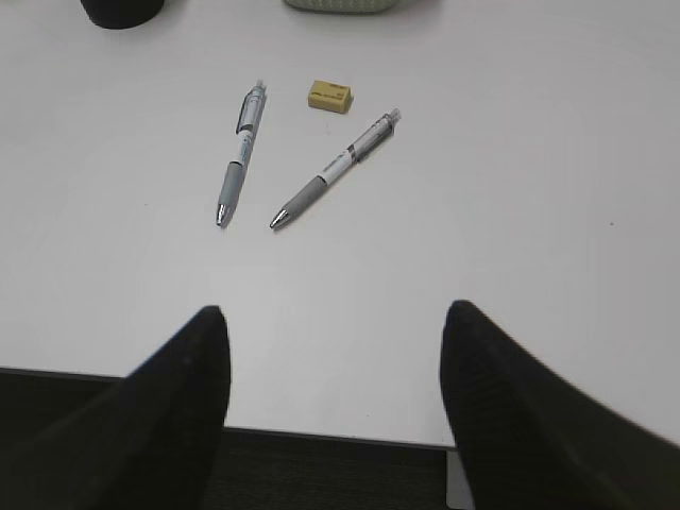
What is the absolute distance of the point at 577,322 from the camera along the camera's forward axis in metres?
0.336

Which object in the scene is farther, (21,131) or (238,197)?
(21,131)

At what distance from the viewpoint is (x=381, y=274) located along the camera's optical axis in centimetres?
35.9

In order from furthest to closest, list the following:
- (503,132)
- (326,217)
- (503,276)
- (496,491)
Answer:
(503,132), (326,217), (503,276), (496,491)

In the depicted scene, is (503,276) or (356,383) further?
(503,276)

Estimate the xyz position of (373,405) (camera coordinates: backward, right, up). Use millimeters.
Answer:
(-316, 19, -103)

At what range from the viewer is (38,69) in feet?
1.573

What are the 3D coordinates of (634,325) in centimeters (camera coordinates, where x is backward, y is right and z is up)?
(-33.4, 18.6, -5.8)

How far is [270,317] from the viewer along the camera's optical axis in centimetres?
34.7

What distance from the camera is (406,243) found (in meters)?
0.371

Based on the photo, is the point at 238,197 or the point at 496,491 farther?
the point at 238,197

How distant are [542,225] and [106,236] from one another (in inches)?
12.44

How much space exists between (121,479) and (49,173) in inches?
16.41

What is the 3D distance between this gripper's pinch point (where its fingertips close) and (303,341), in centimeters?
22.2

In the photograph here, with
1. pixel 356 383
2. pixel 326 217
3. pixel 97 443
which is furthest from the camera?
pixel 326 217

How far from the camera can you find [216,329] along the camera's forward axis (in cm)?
10.7

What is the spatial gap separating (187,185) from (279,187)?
7.2 cm

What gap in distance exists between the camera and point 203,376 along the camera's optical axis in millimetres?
99

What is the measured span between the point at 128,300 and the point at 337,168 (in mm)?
177

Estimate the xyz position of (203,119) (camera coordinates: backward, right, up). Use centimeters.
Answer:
(-43.9, -11.6, 9.7)

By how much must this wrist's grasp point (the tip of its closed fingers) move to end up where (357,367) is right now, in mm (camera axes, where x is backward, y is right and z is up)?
(-206, 11, -58)

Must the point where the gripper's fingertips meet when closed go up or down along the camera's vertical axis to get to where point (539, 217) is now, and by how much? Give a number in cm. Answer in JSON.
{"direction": "up", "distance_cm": 3.8}

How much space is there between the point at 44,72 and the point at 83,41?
0.047 meters

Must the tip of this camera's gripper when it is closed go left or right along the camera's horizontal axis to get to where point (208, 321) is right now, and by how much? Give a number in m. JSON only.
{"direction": "left", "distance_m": 0.026}

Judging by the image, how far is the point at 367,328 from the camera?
1.115ft

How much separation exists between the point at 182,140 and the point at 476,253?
25.1cm

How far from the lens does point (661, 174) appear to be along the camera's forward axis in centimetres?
39.0
